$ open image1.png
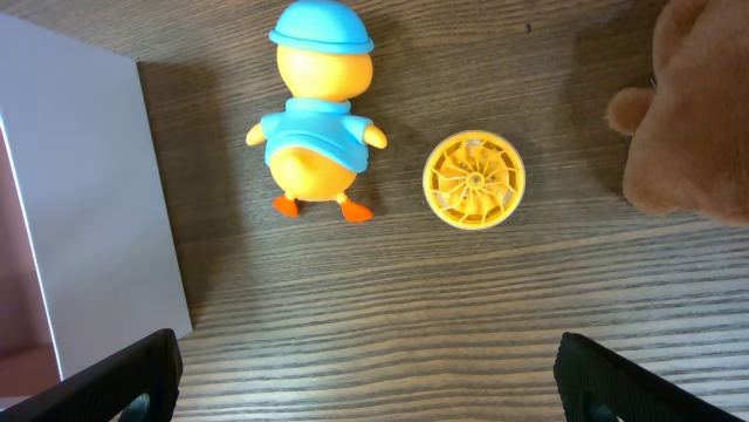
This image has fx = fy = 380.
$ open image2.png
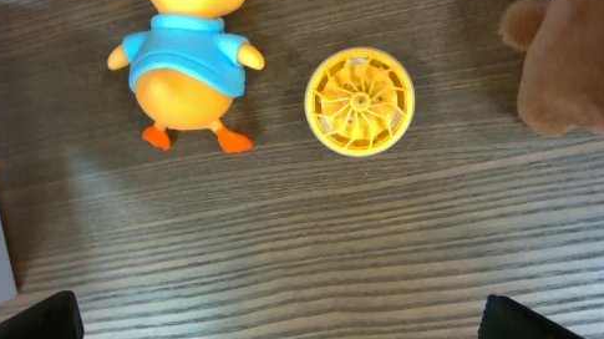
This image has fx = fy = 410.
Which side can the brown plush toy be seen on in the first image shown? right
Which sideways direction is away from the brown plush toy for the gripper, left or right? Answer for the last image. left
